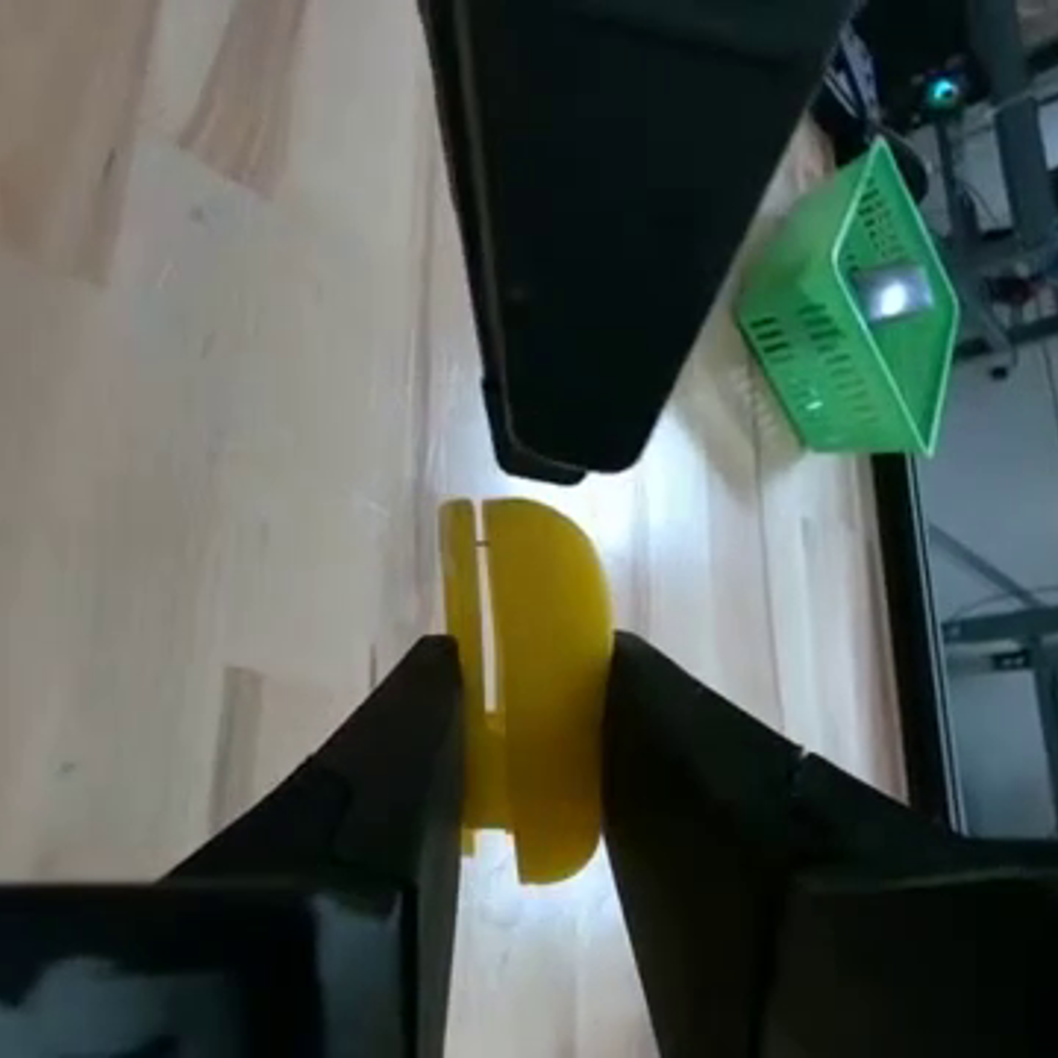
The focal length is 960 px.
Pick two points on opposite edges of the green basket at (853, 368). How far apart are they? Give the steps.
True size ≈ 13.9 cm
Opposite edges: (798, 205), (923, 454)
Apparent size = √((923 − 798)² + (454 − 205)²) = 279 px
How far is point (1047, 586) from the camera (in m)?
3.44
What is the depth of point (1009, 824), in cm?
284.3
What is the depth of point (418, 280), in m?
0.30
